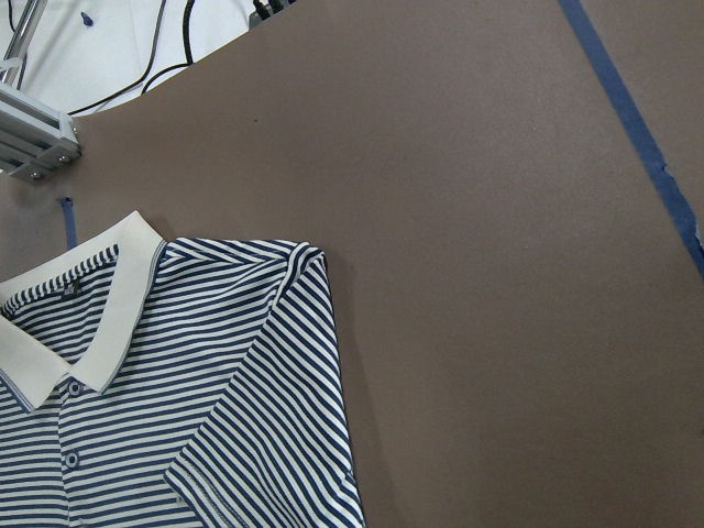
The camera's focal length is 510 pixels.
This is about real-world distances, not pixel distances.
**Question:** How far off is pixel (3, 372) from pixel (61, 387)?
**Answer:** 5.9 centimeters

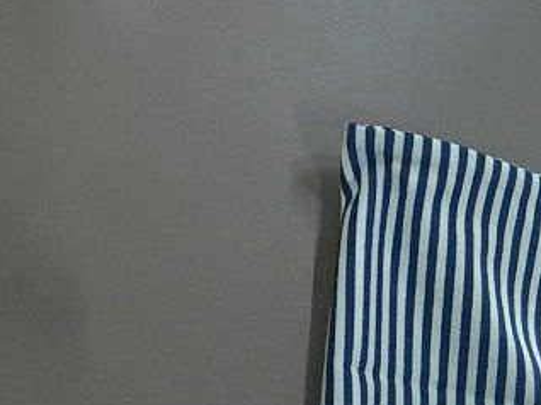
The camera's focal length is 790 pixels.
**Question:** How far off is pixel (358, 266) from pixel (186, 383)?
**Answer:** 7.4 centimeters

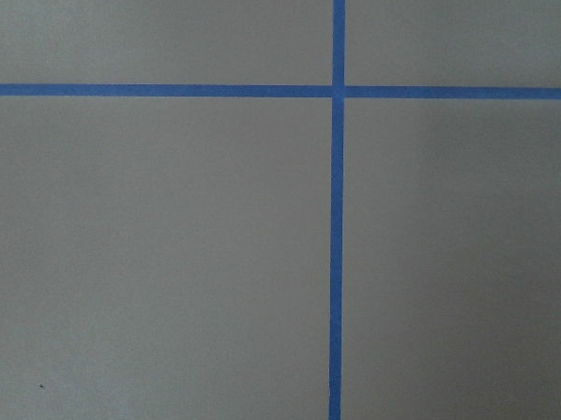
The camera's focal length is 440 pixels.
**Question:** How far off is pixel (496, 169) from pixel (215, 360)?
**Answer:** 28.6 centimeters

